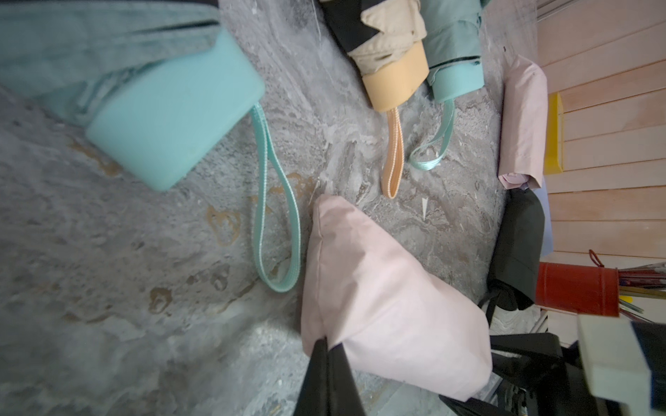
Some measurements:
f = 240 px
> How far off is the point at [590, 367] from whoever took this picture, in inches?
Approx. 5.2 in.
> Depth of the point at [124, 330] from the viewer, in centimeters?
Approx. 7.6 cm.
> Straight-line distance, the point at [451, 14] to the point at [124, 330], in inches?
Approx. 10.1 in.
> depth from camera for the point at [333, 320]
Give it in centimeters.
Approx. 9.3 cm.
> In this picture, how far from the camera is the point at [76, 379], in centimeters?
Approx. 6.8 cm.
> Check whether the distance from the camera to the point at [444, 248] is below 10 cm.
No.
